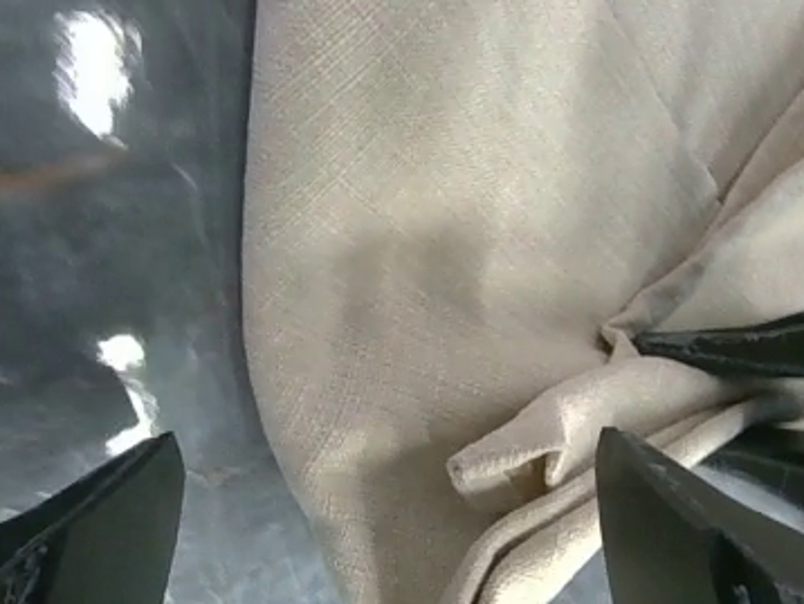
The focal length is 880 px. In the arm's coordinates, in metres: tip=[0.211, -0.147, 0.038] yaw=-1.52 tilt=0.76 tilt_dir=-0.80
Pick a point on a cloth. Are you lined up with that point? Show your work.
Cloth: pixel (611, 70)
Where the gripper would land if lowered straight down: (303, 394)
Gap right in the image: about 0.080 m
Gap up in the image: about 0.055 m
Image right, in the arm's axes = (cos(yaw), sin(yaw)) = (cos(-1.52), sin(-1.52)) = (0.051, -0.999)
Image up, in the arm's axes = (-sin(yaw), cos(yaw)) = (0.999, 0.051)
Move = gap right * image right + gap up * image up = 0.080 * (0.051, -0.999) + 0.055 * (0.999, 0.051) = (0.059, -0.077) m
Goal = tip + move = (0.211, -0.147) + (0.059, -0.077) = (0.270, -0.224) m
Length of the move = sqrt(0.059^2 + (-0.077)^2) = 0.097 m
Lined up (within 0.02 m)? 0.097 >= 0.02, so no
